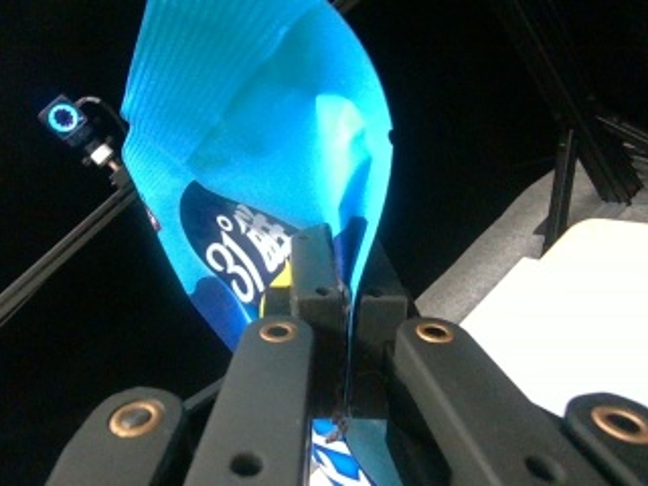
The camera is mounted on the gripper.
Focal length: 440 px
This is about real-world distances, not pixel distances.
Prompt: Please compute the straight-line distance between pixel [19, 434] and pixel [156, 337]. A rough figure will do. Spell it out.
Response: fifteen inches

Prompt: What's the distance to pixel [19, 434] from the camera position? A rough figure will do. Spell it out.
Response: thirty-nine inches

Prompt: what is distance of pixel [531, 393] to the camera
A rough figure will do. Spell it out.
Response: sixteen inches

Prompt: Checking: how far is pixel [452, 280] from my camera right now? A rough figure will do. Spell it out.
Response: fifty-six inches

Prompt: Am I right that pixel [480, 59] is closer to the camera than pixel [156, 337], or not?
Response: no

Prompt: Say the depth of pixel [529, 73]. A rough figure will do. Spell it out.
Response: fifty-three inches

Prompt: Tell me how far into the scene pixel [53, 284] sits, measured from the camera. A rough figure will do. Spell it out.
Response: thirty-seven inches

